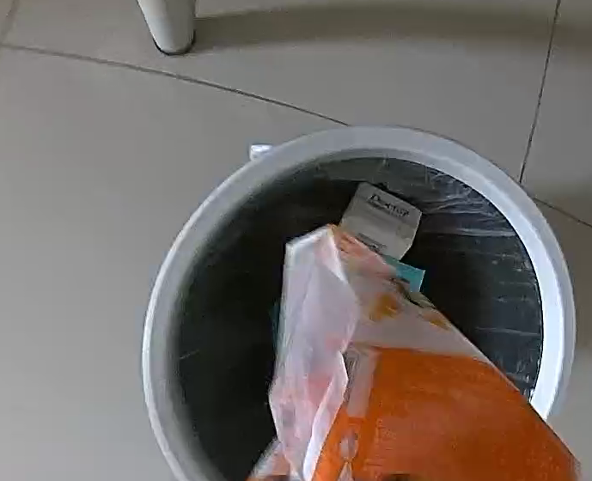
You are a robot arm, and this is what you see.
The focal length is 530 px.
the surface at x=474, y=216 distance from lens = 0.303 metres.
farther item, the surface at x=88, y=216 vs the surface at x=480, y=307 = The surface at x=88, y=216.
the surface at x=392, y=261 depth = 0.325 metres.
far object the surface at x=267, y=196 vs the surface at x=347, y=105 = The surface at x=347, y=105.
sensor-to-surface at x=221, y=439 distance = 0.295 metres.
